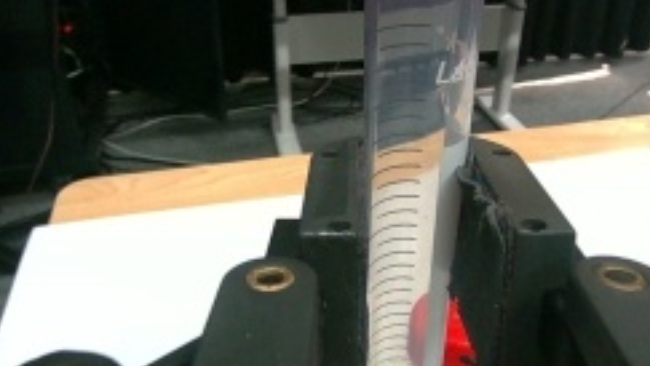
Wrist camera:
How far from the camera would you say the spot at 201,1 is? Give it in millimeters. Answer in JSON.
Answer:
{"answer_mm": 1562}
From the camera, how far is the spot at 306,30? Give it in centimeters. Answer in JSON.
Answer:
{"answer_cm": 173.4}
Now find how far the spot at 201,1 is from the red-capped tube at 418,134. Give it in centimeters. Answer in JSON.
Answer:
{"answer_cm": 159.8}
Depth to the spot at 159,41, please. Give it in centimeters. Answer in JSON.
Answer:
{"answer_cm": 175.7}
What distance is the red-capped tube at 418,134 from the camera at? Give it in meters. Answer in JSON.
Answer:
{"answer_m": 0.076}
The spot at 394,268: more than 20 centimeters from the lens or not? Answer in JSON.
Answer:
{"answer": false}
